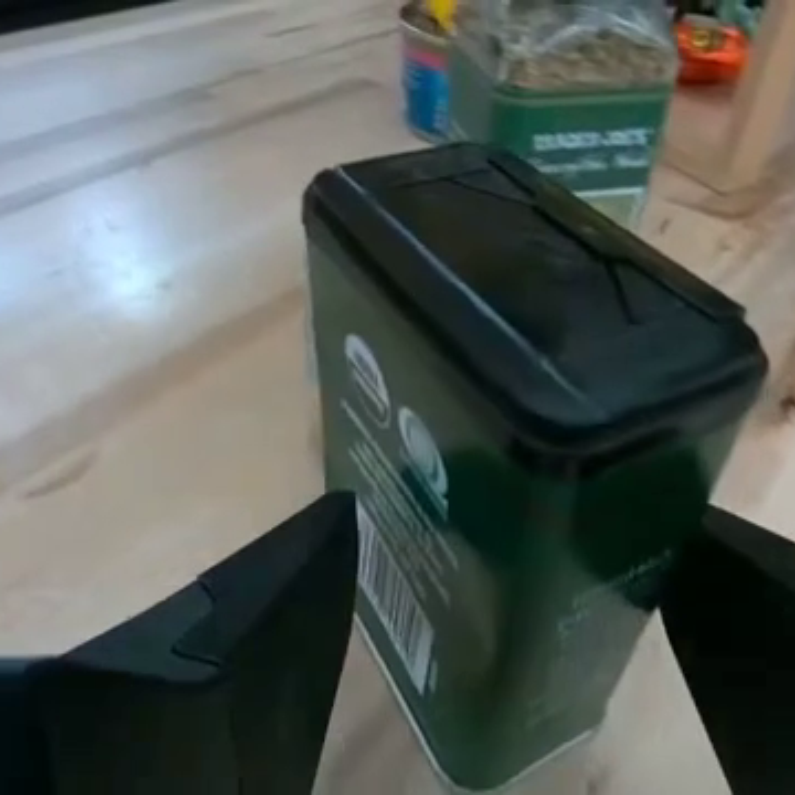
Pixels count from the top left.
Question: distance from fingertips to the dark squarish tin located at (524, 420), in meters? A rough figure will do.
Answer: About 0.05 meters

